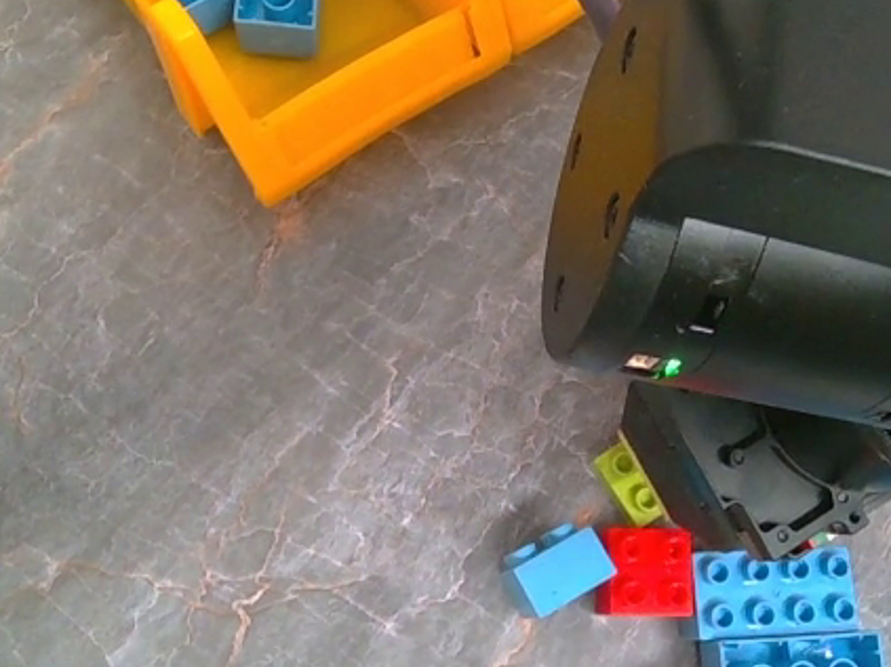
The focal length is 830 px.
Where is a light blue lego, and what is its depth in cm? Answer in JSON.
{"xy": [279, 7], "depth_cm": 32.9}
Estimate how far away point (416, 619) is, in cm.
30.5
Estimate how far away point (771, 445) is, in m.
0.214
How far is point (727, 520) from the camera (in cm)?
21.9
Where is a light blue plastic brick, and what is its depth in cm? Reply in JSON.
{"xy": [548, 573], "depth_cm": 28.5}
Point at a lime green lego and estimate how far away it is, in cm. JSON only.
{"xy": [616, 470], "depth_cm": 31.8}
